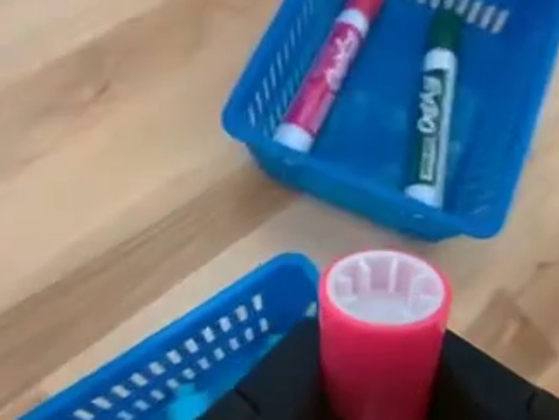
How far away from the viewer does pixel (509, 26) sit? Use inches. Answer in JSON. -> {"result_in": 11.3}
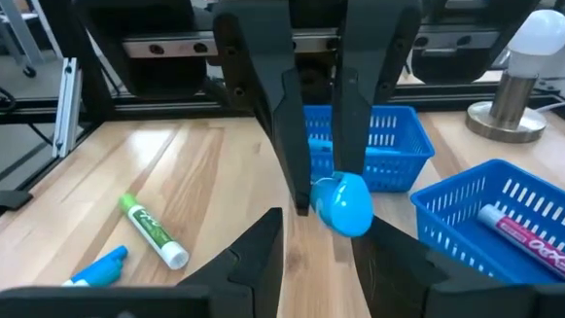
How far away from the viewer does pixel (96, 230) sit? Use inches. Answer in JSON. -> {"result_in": 12.7}
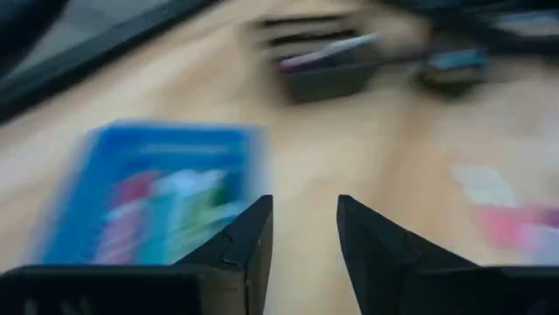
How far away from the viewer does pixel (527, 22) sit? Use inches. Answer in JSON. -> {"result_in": 18.3}
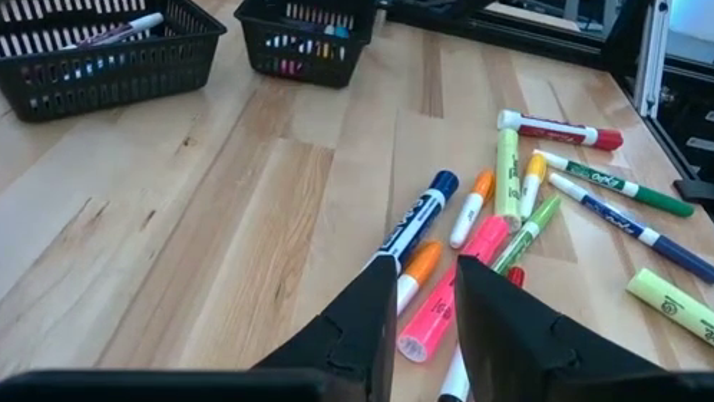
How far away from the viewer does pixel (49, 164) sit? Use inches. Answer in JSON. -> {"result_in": 11.6}
